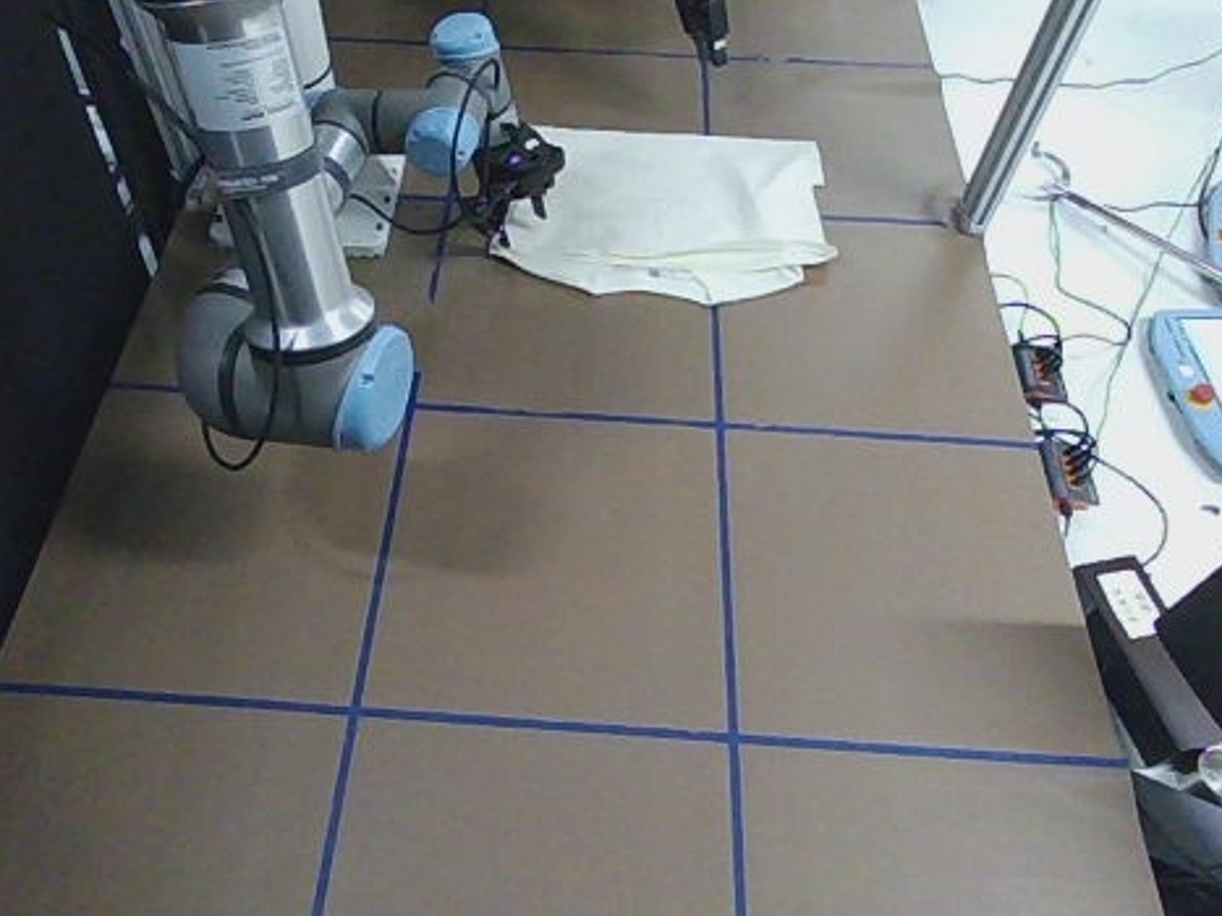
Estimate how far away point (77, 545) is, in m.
1.123
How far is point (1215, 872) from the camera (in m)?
0.982
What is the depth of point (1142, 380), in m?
1.405
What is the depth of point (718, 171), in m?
1.500
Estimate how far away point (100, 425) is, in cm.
123.8
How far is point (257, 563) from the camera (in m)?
1.117
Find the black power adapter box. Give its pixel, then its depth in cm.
(1160, 713), 106.7 cm
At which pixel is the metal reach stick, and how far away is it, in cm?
(1191, 255), 153.2 cm
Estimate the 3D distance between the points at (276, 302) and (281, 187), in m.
0.101
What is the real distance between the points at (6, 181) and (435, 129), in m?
0.477
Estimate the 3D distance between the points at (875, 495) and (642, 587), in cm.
31.7
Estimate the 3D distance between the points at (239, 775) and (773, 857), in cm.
53.6
